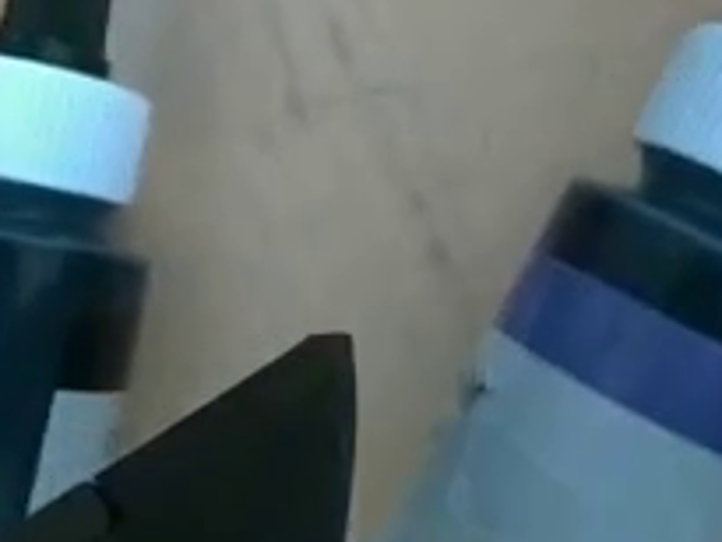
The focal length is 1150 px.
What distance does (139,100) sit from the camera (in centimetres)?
14.8

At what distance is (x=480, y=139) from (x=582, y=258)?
0.139 ft

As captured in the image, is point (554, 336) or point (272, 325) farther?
point (272, 325)

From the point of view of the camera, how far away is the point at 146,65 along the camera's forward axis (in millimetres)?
165

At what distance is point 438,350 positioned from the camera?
0.144m

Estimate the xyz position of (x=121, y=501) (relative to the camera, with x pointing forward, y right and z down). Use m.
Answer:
(0.074, -0.014, 0.014)

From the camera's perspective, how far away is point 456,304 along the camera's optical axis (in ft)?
0.471

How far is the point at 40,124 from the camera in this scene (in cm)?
13.8

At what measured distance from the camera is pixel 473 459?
4.25 inches

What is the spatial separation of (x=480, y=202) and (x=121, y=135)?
1.75 inches

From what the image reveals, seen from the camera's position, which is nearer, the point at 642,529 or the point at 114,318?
the point at 642,529

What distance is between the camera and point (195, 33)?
0.162m

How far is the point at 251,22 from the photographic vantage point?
159mm

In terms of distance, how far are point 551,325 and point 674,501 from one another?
0.019m

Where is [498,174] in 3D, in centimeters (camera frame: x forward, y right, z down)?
(14.3, 1.7, -1.2)

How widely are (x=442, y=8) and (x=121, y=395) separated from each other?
6.3 centimetres

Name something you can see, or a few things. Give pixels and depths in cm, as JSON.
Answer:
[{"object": "purple bottle", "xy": [632, 452], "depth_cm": 10.1}]

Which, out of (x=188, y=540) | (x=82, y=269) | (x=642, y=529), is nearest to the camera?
(x=188, y=540)
